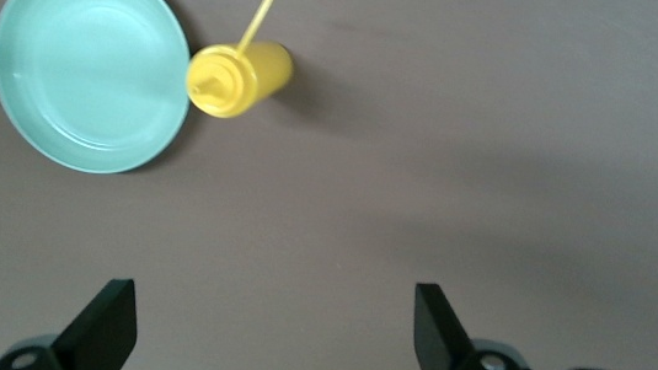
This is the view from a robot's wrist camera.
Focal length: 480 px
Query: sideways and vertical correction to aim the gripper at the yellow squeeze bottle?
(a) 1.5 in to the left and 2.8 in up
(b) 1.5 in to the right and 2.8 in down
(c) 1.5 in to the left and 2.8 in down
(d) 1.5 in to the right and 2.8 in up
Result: (a)
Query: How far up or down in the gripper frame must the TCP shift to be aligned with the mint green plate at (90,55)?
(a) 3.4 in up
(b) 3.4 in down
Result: (a)
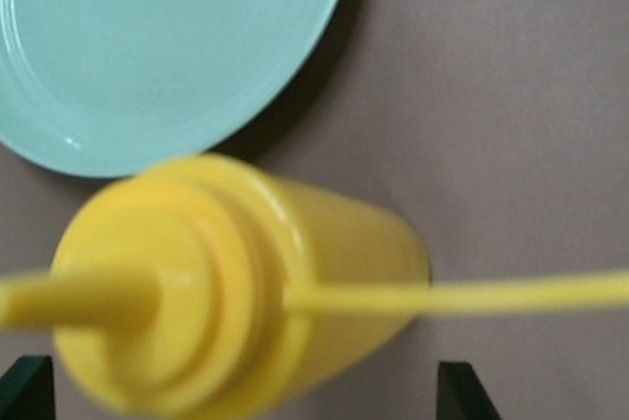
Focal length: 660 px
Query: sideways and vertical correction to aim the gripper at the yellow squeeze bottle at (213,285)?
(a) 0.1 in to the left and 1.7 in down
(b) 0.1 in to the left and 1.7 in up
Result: (b)
